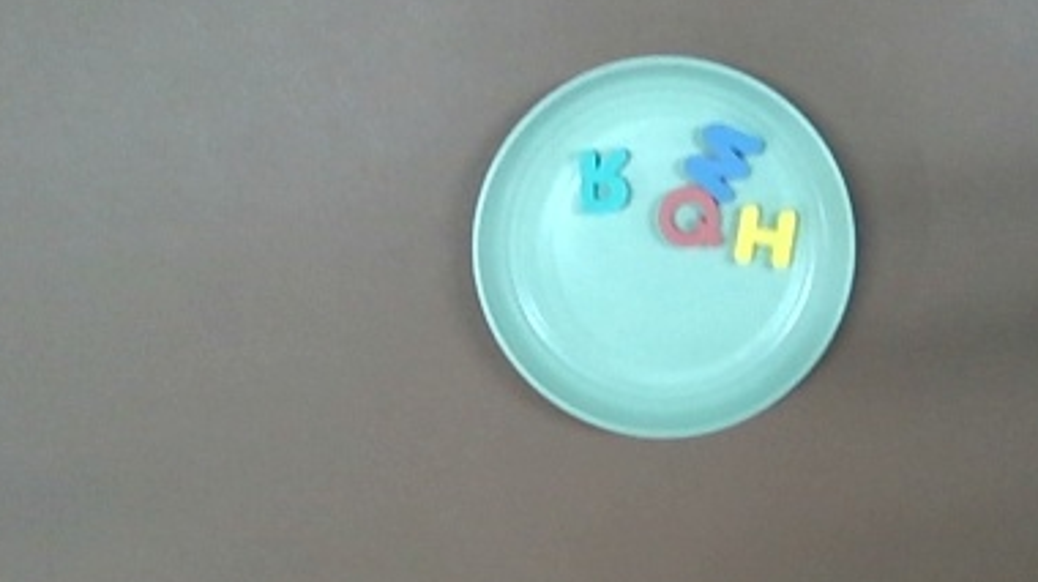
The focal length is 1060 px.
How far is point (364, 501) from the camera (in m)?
0.607
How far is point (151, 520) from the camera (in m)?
0.608
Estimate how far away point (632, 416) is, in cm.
57.9
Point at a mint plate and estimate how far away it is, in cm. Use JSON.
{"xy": [583, 370], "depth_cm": 58.2}
